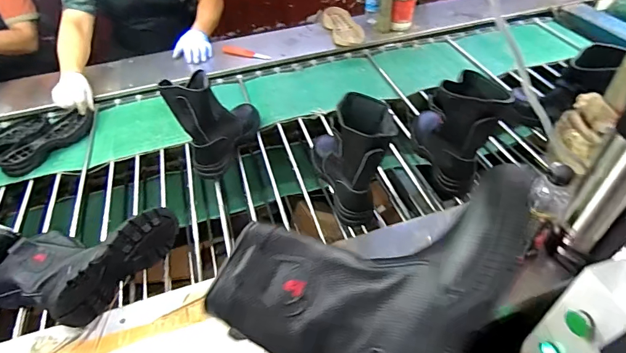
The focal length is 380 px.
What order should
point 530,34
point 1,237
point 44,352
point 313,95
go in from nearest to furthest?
1. point 44,352
2. point 1,237
3. point 313,95
4. point 530,34

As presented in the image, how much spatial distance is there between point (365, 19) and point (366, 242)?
105.4 centimetres

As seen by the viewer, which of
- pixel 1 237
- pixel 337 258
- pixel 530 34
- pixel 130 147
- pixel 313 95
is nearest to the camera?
pixel 337 258

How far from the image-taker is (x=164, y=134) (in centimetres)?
118.0

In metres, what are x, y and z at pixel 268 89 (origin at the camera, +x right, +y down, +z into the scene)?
(-0.154, -0.301, 1.327)

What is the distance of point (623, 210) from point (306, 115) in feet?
2.710

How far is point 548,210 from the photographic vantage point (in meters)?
0.680

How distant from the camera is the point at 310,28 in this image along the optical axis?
153.0cm

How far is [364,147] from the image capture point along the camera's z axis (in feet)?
2.421

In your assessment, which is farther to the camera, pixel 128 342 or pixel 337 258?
pixel 128 342

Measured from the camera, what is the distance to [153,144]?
113.8 cm

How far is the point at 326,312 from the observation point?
39.7cm

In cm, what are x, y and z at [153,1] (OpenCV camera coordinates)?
(-64.6, -70.9, 156.0)

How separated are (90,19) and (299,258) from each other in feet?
4.454

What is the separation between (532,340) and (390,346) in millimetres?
601

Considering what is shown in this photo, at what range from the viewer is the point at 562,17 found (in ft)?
5.381

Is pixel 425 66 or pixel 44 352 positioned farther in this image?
pixel 425 66

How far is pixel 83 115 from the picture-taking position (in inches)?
46.84

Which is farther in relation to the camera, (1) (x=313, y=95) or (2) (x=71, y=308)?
(1) (x=313, y=95)

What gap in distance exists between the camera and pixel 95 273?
0.727 metres

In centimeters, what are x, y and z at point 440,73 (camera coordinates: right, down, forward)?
(44.8, -36.3, 135.4)

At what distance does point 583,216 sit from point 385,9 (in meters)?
1.062

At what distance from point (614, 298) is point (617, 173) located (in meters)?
0.208
